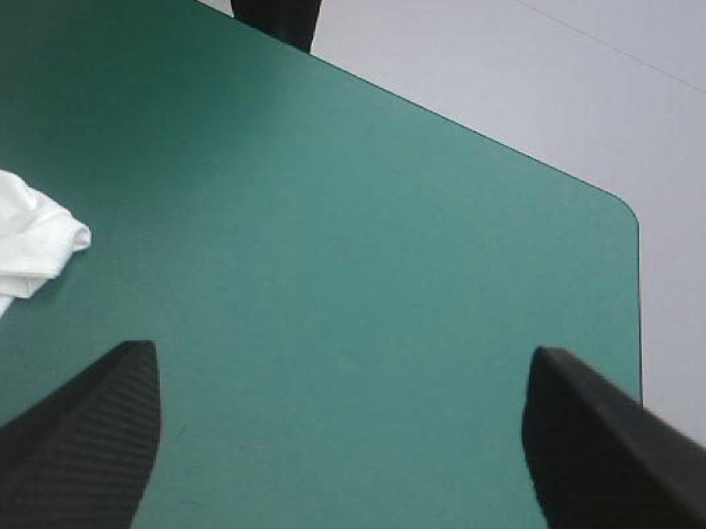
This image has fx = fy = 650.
Operator: Camera distance of the spot at pixel 638,359? In centimeters, please. Digits only.
Robot: 62.1
Operator: distance from camera to the spot at pixel 269,313? In centimeters, please. Digits only.
Robot: 51.0
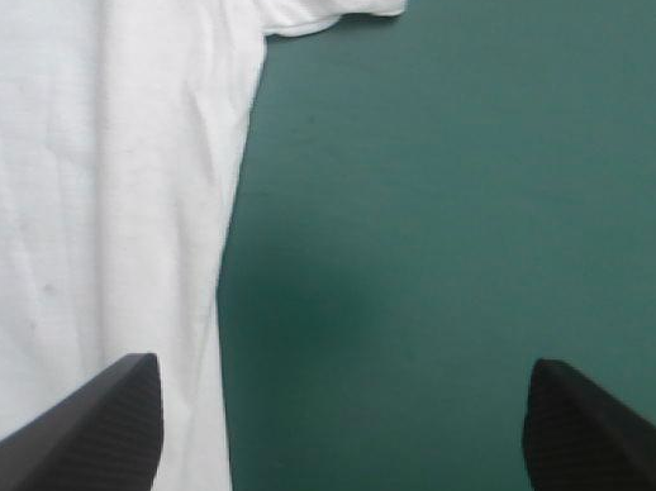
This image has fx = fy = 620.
Operator: Camera distance of the spot at pixel 196,29? In centimeters, please. Digits only.
Robot: 24.7
Operator: distance from camera to the spot at pixel 15,468? In centimeters, please. Digits only.
Robot: 8.0
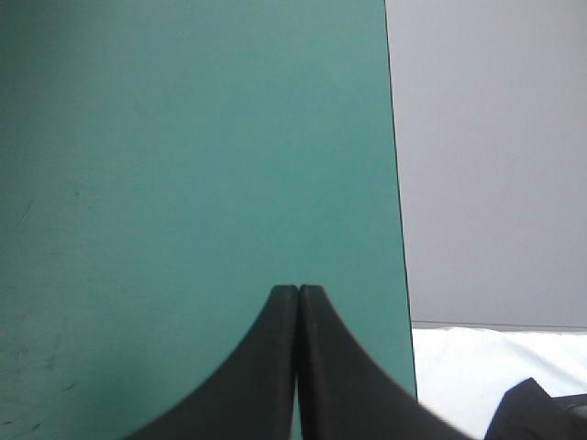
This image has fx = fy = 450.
Operator: Camera distance of the spot at pixel 94,408? In centimeters, please. Digits only.
Robot: 34.8
Operator: distance from camera to the spot at pixel 102,27? In centimeters, please. Digits only.
Robot: 46.6
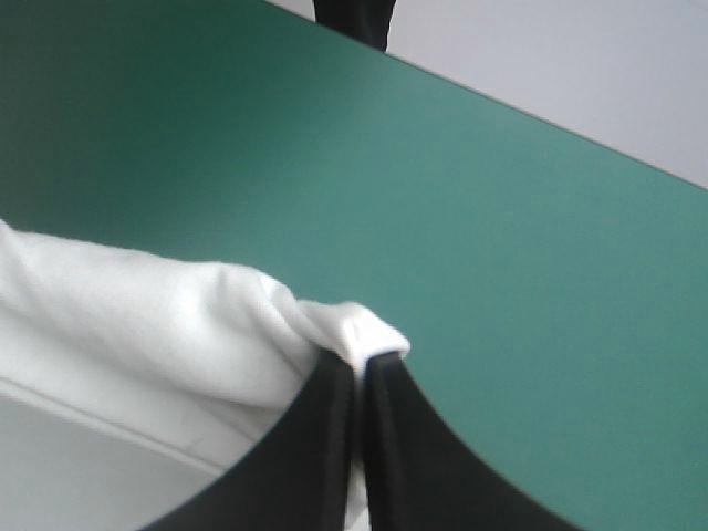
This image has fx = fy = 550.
Operator: Camera distance of the spot at pixel 476,367? In centimeters, please. Digits only.
Robot: 40.0
Operator: distance from camera to the spot at pixel 659,501? In centimeters, please. Digits only.
Robot: 39.2
